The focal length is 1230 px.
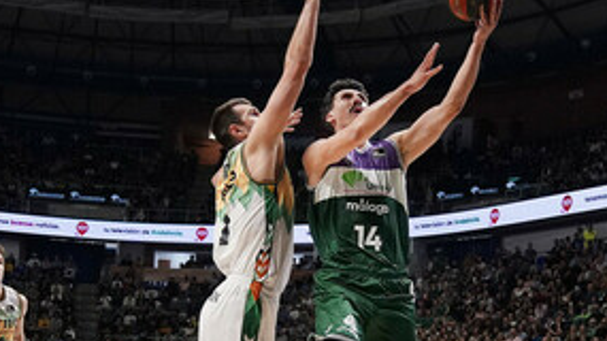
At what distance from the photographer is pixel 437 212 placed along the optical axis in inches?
1438

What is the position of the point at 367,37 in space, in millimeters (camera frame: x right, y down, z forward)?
(1940, -4017, 37126)

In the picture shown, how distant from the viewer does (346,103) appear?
6045mm

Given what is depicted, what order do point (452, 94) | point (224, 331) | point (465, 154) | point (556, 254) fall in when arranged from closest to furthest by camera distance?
point (224, 331)
point (452, 94)
point (556, 254)
point (465, 154)

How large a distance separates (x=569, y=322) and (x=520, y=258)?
582 centimetres

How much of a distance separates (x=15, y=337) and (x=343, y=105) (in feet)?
12.2

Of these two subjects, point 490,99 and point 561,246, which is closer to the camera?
point 561,246

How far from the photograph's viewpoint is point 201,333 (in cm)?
515

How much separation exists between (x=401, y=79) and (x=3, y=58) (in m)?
13.2

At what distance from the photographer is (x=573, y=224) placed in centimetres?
3454

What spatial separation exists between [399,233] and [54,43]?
36.0 m

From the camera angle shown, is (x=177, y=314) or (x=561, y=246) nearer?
(x=561, y=246)

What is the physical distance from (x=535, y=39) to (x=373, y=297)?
30347mm

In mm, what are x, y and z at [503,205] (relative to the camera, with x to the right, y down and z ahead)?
(5597, 983, 34021)

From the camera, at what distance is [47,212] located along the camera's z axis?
135ft

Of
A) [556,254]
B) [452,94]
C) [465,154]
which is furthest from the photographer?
[465,154]

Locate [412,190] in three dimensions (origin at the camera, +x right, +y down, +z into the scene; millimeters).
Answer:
(3473, 649, 39008)

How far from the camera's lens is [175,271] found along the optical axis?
42.1 metres

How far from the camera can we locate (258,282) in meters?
5.05

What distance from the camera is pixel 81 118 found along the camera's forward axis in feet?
146

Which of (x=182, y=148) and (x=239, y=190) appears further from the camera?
(x=182, y=148)

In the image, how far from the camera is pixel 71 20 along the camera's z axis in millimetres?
39694

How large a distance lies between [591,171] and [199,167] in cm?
1572
